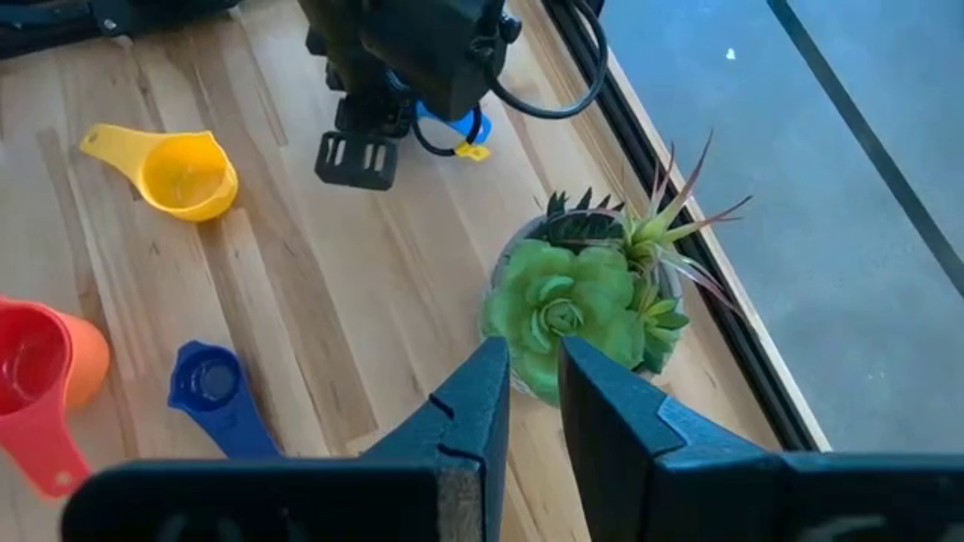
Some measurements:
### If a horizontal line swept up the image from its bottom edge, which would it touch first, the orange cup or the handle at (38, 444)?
The handle.

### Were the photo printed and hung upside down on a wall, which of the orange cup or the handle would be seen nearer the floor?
The orange cup.

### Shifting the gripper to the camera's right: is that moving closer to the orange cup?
No.

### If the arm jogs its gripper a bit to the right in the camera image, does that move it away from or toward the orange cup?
Away from.

